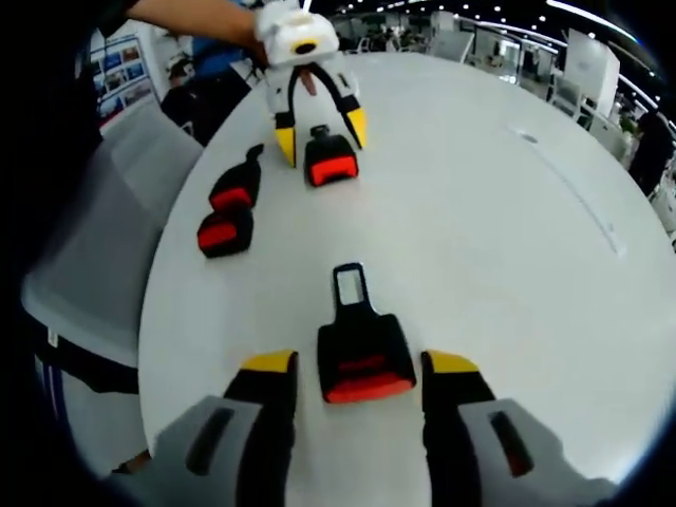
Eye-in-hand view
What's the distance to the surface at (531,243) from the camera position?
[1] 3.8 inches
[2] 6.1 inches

2

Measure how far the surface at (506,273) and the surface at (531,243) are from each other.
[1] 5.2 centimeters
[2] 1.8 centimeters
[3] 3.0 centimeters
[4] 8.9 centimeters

1

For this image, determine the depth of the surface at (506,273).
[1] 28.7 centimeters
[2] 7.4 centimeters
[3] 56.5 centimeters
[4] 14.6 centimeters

4

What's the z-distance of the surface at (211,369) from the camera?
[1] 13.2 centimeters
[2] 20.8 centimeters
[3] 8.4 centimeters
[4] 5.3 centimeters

1

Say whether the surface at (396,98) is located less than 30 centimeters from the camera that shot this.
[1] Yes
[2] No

2

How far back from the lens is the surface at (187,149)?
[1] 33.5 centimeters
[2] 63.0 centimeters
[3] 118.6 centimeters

1

